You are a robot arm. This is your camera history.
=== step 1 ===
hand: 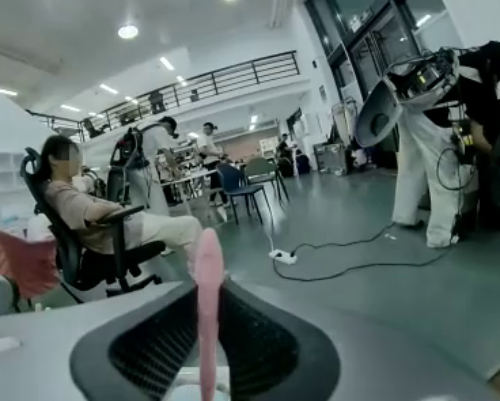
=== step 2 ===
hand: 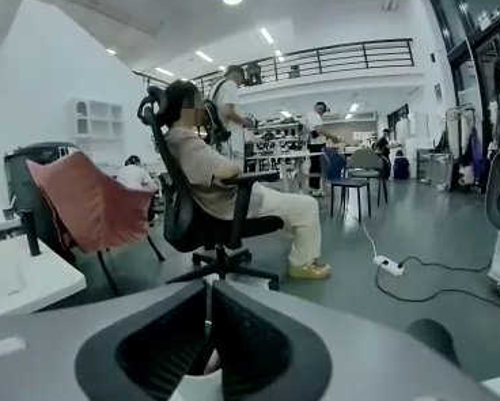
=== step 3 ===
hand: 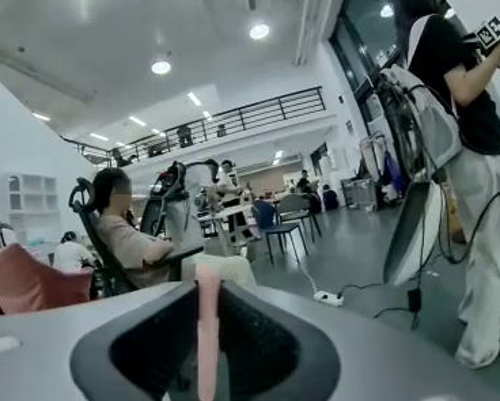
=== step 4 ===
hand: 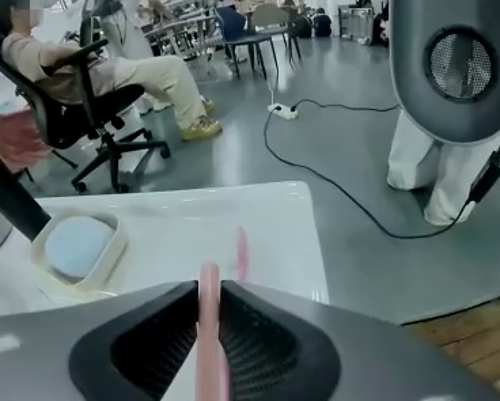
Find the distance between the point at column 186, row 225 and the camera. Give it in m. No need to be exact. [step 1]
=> The distance from the camera to the point at column 186, row 225 is 1.3 meters.
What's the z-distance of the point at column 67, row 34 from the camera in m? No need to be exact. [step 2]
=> The point at column 67, row 34 lies at roughly 1.9 meters from the camera.
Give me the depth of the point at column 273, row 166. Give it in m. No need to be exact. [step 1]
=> The distance between the camera and the point at column 273, row 166 comes out to 3.0 meters.
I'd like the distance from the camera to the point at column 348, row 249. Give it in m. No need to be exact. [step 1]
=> From where the picture was taken, the point at column 348, row 249 is about 1.5 meters away.
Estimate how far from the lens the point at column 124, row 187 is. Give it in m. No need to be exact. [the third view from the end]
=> The camera is separated from the point at column 124, row 187 by 1.1 meters.
